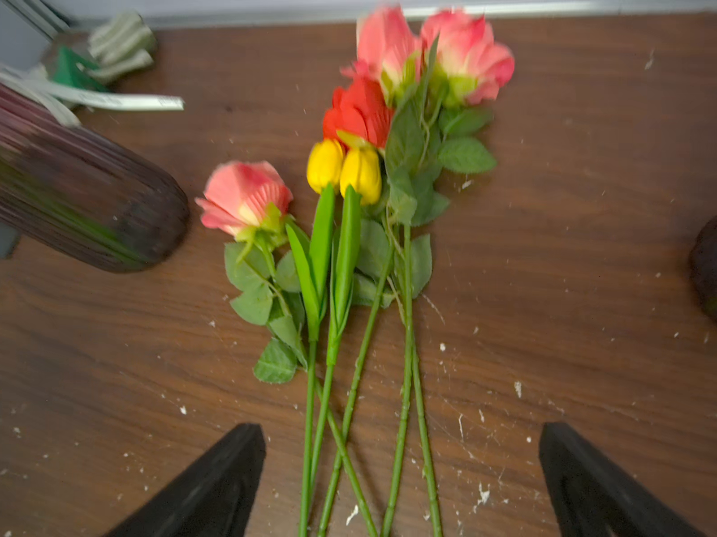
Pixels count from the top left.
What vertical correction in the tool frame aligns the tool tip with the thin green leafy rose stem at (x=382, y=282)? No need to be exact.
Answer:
Down: 0.03 m
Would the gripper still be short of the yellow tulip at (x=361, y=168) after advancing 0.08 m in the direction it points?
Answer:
Yes
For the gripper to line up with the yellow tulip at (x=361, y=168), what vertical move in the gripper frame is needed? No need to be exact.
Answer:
Up: 0.05 m
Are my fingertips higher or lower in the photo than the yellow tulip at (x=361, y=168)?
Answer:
Lower
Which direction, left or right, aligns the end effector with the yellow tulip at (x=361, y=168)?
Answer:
Left
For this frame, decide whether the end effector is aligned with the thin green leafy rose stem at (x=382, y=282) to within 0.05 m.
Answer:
Yes
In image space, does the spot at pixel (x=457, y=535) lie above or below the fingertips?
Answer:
Below
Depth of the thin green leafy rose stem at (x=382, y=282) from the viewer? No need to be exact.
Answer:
0.24 m
